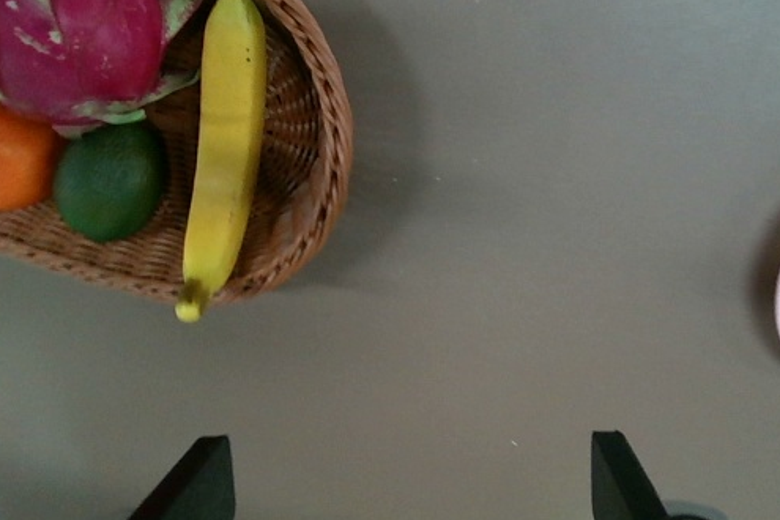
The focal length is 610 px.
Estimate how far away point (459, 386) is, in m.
0.493
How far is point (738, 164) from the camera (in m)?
0.407
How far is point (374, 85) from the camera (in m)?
0.411
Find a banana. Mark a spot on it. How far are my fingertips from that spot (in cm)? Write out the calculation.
Where the fingertips would meet: at (412, 445), depth ≈ 16.4 cm
Banana: at (234, 63), depth ≈ 35.1 cm
Ahead = object depth - fingertip depth = 35.1 - 16.4 = 18.7 cm
Right of the fingertips ≈ -11.6 cm
Down from the fingertips ≈ -15.2 cm
Straight-line distance = sqrt(ahead^2 + right^2 + down^2) = sqrt(18.7^2 + (-11.6)^2 + (-15.2)^2) = 26.7 cm
